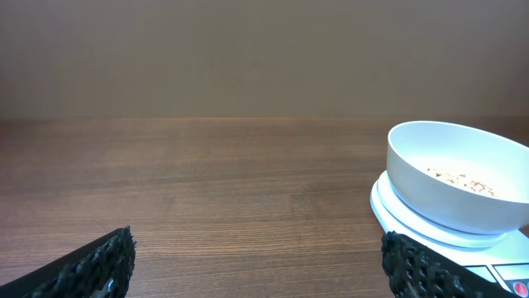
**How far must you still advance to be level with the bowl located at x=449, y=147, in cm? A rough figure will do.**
approx. 26 centimetres

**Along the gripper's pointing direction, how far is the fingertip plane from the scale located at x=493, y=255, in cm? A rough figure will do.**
approx. 13 centimetres

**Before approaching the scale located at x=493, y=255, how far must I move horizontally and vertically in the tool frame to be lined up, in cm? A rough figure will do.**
24 centimetres right; 15 centimetres down

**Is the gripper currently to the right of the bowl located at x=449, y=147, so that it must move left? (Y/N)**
N

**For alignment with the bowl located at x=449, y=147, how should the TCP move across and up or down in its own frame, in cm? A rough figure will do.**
25 centimetres right; 9 centimetres down

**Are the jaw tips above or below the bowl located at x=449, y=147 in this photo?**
below

